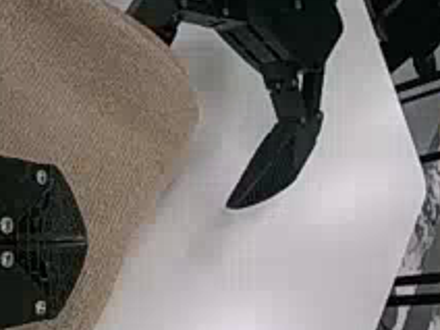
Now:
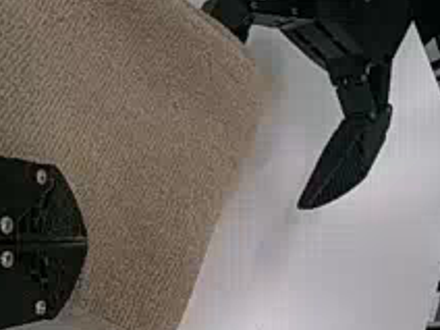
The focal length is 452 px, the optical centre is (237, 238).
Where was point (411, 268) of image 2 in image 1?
[359, 282]
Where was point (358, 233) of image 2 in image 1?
[304, 245]
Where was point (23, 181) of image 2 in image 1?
on the gripper
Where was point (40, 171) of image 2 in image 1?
on the gripper
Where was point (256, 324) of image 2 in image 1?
out of view
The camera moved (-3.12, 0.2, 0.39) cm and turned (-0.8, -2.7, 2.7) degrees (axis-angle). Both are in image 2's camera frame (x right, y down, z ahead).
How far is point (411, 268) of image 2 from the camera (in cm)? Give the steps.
Same point in image 1: (359, 282)
Lens distortion: small
Corrected for the turn = (359, 282) rotated by (0.8, 2.7, -2.7) degrees = (384, 270)
Shift in x = 384 - 411 = -27 px
Pixels from centre = 384 - 237 = 147 px
Depth = (focal length * move right - pixels from centre * move ahead) / shift = (452 * (-3.12) - 147 * 0.39) / (-27) = (-1410.24 - 57.33) / (-27) = -1467.57 / (-27) = 54.4 cm
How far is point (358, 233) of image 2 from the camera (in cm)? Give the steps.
Same point in image 1: (304, 245)
Lens distortion: small
Corrected for the turn = (304, 245) rotated by (0.8, 2.7, -2.7) degrees = (326, 235)
Shift in x = 326 - 358 = -32 px
Pixels from centre = 326 - 237 = 89 px
Depth = (focal length * move right - pixels from centre * move ahead) / shift = (452 * (-3.12) - 89 * 0.39) / (-32) = (-1410.24 - 34.71) / (-32) = -1444.95 / (-32) = 45.2 cm
